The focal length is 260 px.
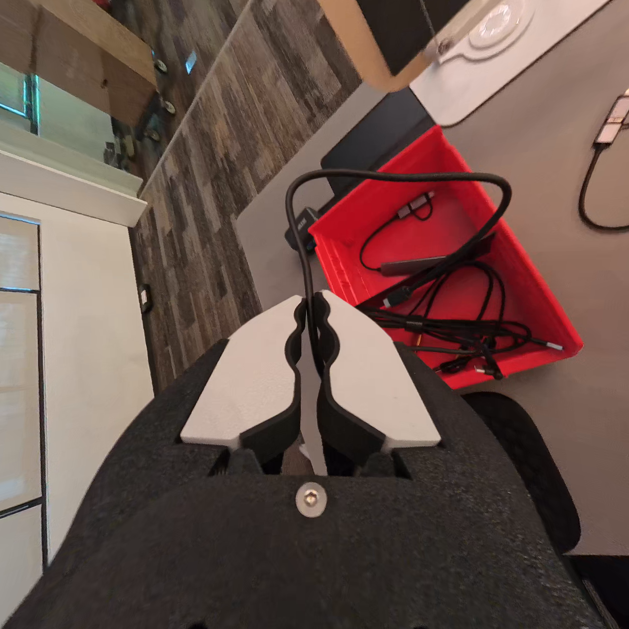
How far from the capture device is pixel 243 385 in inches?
3.03

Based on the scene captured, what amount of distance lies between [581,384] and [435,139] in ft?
1.103

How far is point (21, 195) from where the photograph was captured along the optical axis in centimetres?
231.7

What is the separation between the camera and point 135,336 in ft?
8.172

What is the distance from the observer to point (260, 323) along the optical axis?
0.337ft

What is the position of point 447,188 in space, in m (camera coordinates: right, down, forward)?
(0.199, -0.189, 0.396)

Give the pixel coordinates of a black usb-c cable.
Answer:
(391, 175)

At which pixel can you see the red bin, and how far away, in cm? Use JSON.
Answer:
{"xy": [530, 282], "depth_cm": 27.1}

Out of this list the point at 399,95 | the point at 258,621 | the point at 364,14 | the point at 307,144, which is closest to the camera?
the point at 258,621

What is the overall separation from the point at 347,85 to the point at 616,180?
4.926 ft

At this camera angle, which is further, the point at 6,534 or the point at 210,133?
the point at 210,133

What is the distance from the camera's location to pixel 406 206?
0.421m

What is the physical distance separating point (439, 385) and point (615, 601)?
0.647m

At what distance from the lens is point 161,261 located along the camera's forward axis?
2.563 m

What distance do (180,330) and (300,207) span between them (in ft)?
6.831

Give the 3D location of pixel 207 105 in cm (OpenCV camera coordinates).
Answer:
(-88.1, -172.6, 218.1)

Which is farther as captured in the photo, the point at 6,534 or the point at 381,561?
the point at 6,534

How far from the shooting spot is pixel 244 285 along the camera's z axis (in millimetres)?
1784

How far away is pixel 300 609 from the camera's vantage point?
38 mm
